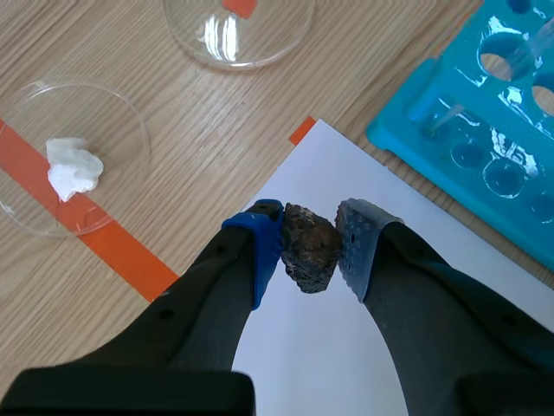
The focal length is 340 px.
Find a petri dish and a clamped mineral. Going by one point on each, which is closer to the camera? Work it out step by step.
Petri dish: pixel (260, 51), depth ~ 20.4 cm
Clamped mineral: pixel (309, 255), depth ~ 13.5 cm
Depths: 13.5 < 20.4
Answer: clamped mineral
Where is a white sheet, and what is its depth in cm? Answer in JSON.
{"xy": [322, 364], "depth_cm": 17.2}
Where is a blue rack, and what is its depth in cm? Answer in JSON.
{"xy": [408, 129], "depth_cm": 17.9}
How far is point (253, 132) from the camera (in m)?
0.195
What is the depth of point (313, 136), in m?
0.195
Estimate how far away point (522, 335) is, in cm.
6.7
